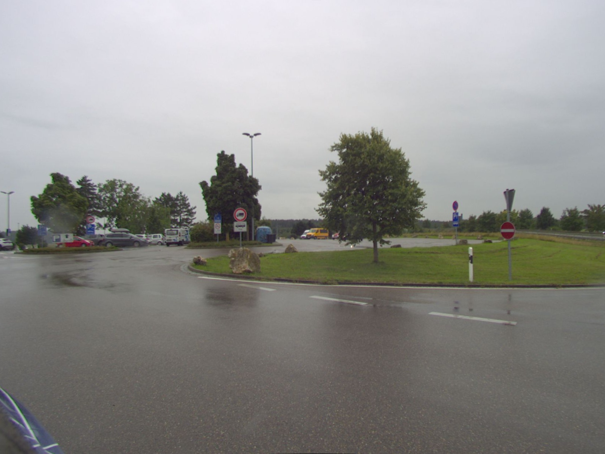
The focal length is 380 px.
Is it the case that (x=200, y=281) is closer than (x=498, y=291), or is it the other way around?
(x=498, y=291)

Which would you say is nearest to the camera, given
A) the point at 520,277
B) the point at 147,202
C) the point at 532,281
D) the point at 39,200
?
the point at 532,281

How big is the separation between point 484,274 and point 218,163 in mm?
23984

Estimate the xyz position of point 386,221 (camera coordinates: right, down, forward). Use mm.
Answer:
(3293, -198, 14624)

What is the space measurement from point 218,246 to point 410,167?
19313mm

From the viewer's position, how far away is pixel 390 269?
49.0 ft

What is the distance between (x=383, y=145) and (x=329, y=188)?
2706 mm

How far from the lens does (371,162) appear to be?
47.6 feet

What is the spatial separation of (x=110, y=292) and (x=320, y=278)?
19.4 ft

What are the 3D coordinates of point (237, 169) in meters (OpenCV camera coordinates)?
(-5.45, -4.70, 32.04)

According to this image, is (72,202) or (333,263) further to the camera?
(72,202)

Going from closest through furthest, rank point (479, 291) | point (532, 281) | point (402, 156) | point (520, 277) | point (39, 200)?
1. point (479, 291)
2. point (532, 281)
3. point (520, 277)
4. point (402, 156)
5. point (39, 200)

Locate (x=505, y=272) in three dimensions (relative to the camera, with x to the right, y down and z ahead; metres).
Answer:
(7.93, 1.75, 14.41)

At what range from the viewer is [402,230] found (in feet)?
47.1

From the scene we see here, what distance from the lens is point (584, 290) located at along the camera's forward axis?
401 inches

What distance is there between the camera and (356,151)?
49.7 feet

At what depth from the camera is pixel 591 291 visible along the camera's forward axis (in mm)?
10092

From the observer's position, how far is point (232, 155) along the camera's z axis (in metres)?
32.2

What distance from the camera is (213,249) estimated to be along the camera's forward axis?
3056cm

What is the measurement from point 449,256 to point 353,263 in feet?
18.0

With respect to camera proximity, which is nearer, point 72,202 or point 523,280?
point 523,280

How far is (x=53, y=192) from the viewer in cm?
3209

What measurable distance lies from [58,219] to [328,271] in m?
27.6
